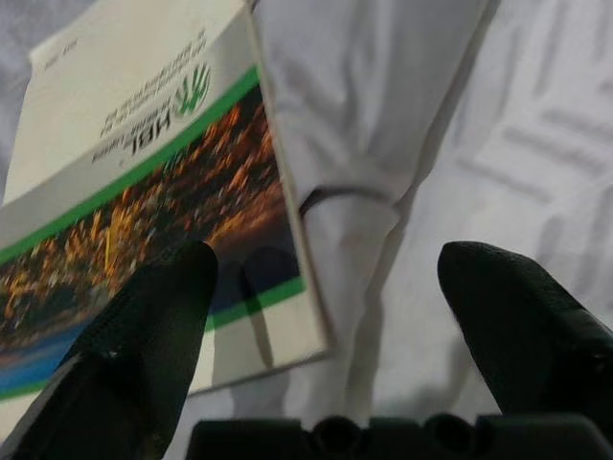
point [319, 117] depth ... 0.120 meters
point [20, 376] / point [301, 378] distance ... 0.140 meters
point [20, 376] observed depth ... 0.173 meters
